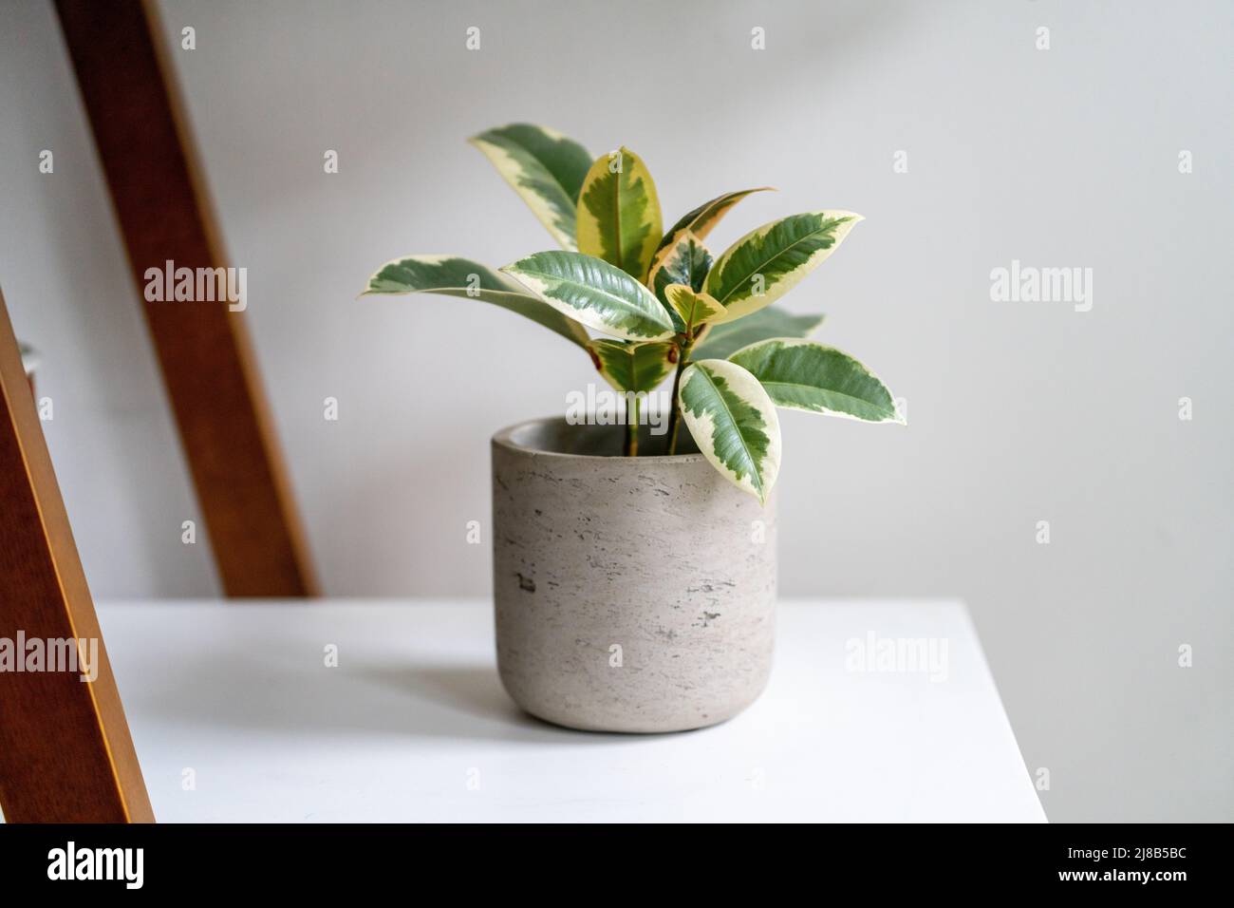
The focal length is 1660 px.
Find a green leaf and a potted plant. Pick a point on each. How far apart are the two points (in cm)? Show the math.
Green leaf: at (472, 288), depth ≈ 78.6 cm
Potted plant: at (630, 494), depth ≈ 76.5 cm
Gap in the image plane ≈ 12.2 cm
Depth gap = 78.6 − 76.5 = 2.1 cm
Straight-line distance = √(gap in the image plane² + depth gap²) = √(12.2² + 2.1²) = 12.4 cm
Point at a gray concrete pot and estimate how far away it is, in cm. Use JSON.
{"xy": [626, 582], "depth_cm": 77.2}
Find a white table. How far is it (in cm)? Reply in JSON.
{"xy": [521, 764], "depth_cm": 77.9}
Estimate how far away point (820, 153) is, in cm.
98.6
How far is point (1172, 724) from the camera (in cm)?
102.7
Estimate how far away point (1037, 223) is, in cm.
98.0
